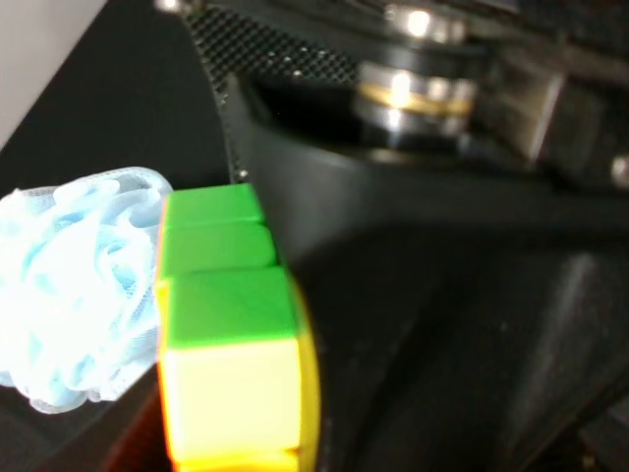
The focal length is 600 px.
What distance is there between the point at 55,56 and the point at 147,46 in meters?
0.071

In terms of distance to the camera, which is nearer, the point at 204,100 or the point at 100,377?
the point at 100,377

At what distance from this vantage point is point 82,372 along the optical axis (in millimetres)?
297

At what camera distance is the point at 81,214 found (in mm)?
295

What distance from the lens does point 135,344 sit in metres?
0.292

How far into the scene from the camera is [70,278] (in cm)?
28.6

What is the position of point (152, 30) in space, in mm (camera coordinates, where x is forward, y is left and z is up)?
(415, 111, 139)

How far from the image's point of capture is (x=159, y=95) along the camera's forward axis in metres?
0.401

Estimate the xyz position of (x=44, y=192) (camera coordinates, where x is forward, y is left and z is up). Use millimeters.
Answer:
(308, 137, 21)

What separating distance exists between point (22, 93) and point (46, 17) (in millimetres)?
56

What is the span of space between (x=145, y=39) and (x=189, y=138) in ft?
0.269

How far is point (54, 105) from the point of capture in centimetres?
41.6

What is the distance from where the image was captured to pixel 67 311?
0.290 metres

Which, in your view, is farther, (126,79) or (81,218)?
(126,79)

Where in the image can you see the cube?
(227, 324)

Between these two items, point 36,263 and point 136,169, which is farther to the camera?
point 136,169

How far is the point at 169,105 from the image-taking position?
39.8 cm

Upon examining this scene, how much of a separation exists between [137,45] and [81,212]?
0.169 meters
